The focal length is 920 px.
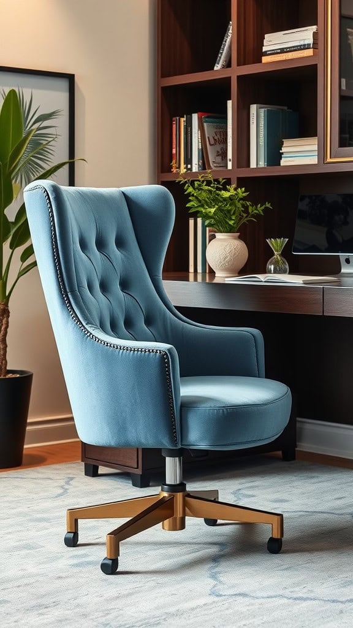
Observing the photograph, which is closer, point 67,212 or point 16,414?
point 67,212

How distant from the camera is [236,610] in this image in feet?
6.59

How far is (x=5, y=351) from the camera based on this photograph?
3.50 m

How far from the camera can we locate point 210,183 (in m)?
4.10

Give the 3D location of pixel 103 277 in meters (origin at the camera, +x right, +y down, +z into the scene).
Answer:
(-0.21, -0.11, 2.66)

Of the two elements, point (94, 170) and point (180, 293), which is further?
point (94, 170)

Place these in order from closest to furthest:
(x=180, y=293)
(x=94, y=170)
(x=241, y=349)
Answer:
(x=241, y=349) → (x=180, y=293) → (x=94, y=170)

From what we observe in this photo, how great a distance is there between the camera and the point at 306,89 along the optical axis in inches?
156

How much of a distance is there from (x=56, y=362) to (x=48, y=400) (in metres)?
0.16

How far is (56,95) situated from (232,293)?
1.33m

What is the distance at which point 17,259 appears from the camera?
3.78 metres

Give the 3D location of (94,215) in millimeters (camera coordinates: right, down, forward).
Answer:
(-239, -285, 2664)

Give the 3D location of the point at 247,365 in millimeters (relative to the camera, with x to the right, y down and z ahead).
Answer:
(213, 154, 2734)

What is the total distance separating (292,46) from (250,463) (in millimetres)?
1635

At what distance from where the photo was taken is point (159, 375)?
2199 millimetres

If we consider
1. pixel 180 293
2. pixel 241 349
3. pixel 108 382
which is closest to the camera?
pixel 108 382

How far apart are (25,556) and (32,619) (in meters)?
0.46

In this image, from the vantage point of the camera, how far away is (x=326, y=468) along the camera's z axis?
3.51 m

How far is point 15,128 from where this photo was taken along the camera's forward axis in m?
3.46

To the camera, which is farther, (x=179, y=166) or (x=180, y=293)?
(x=179, y=166)

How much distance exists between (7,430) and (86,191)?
1.16 metres

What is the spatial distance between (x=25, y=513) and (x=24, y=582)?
0.63 m

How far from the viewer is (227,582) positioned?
219 cm
